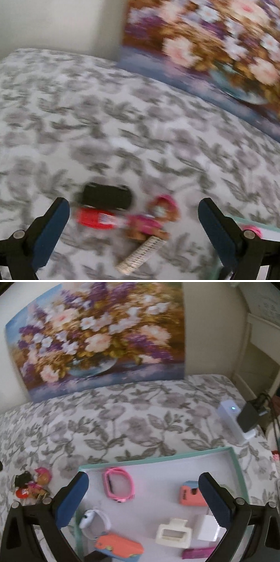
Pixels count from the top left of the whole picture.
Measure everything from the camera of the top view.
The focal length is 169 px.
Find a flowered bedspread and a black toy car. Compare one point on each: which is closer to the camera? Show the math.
Flowered bedspread: pixel (28, 134), depth ≈ 28.6 cm
Black toy car: pixel (105, 196), depth ≈ 22.1 cm
Compare the depths: 22.1 < 28.6
Closer to the camera: black toy car
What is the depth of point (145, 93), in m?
0.372
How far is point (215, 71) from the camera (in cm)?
32.5
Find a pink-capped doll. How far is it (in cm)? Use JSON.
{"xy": [155, 219], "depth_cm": 20.7}
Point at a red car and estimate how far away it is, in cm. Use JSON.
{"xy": [96, 218], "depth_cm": 21.2}
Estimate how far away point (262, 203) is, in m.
0.257
